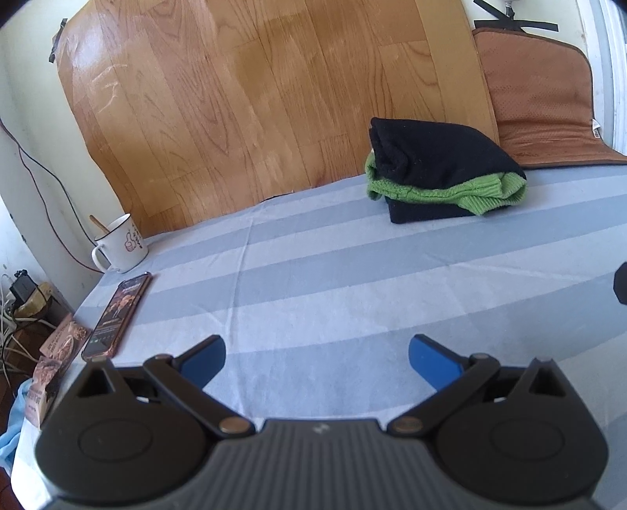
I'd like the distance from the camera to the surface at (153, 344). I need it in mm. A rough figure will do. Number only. 276
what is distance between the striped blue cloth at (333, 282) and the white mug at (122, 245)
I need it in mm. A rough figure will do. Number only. 403
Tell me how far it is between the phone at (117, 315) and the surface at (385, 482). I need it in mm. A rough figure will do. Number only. 407
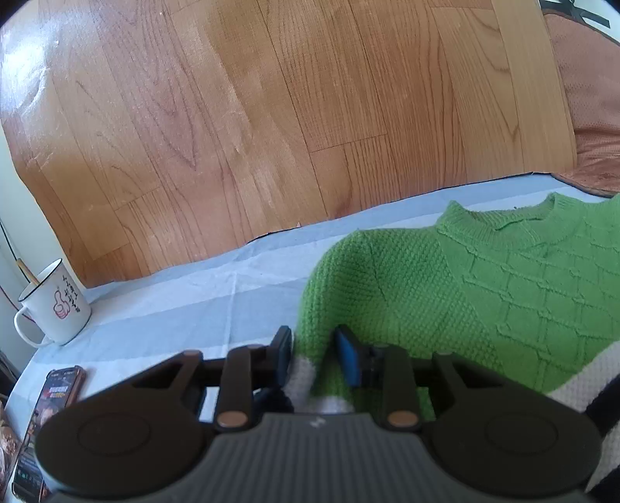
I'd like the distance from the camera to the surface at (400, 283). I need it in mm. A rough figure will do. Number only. 159
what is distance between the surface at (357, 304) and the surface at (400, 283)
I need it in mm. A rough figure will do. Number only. 29
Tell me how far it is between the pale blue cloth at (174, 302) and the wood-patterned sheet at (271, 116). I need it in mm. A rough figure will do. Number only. 209
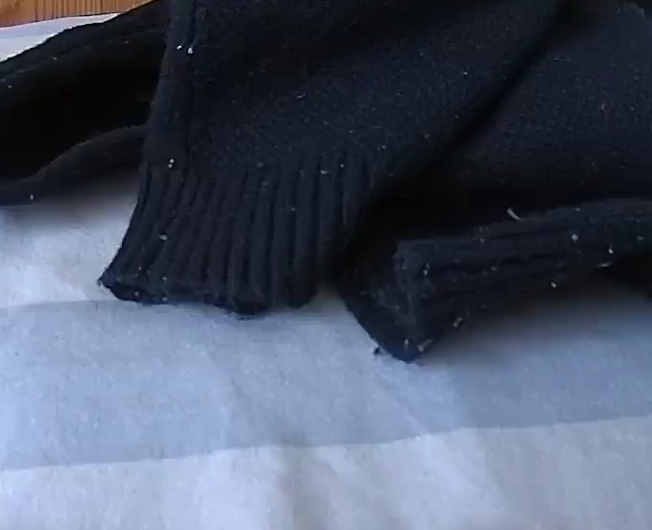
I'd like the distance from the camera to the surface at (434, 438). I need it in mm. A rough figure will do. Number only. 174
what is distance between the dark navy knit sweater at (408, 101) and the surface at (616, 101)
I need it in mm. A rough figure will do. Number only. 71
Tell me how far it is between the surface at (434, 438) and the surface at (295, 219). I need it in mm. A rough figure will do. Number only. 70
